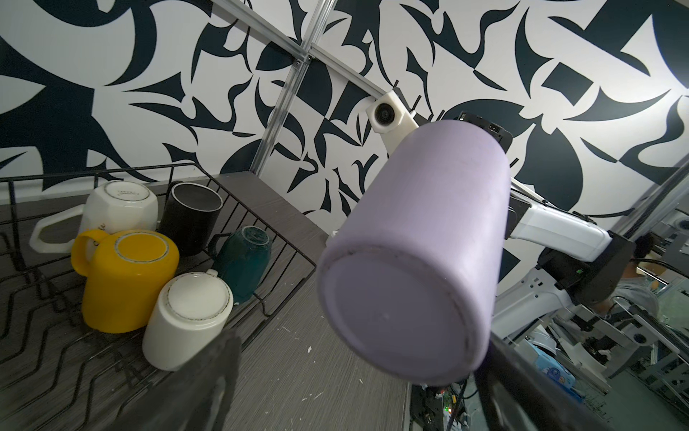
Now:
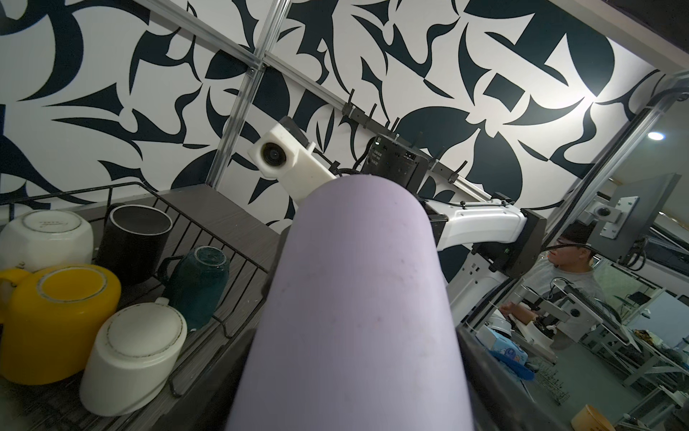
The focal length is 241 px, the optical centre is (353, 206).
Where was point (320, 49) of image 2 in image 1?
[365, 40]
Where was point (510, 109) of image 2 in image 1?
[574, 102]
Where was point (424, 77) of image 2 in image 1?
[474, 67]
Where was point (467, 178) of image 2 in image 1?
[517, 177]
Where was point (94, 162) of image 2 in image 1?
[159, 144]
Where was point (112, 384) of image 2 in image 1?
[169, 340]
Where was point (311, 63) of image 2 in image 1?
[355, 55]
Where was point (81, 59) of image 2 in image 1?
[154, 49]
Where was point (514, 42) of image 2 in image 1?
[583, 27]
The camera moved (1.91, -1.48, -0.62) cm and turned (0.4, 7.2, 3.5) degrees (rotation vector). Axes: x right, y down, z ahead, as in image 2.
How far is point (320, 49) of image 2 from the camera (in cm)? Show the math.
Match in image 1: (365, 40)
Lens distortion: small, but non-square pixels can throw off triangulation
Depth by eye ≈ 74.7 cm
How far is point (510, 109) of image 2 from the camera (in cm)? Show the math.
Match in image 1: (574, 102)
Lens distortion: small, but non-square pixels can throw off triangulation
Depth by eye ≈ 69.2 cm
